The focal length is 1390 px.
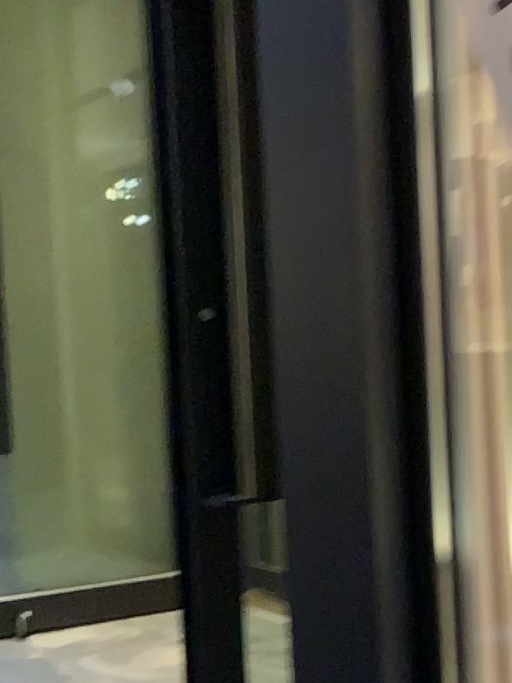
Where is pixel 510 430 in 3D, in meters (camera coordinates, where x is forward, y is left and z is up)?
(1.81, -0.33, -0.12)

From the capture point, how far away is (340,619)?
74.1 inches

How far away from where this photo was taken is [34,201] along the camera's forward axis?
4.32m

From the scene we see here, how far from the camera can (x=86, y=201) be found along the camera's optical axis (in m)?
4.35

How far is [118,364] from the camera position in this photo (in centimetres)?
433

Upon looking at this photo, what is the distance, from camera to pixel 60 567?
4.34 m

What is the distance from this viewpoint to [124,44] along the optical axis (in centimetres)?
447

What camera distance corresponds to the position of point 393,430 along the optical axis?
6.17 ft

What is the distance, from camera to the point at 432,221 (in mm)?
1824

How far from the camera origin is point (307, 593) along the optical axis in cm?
189
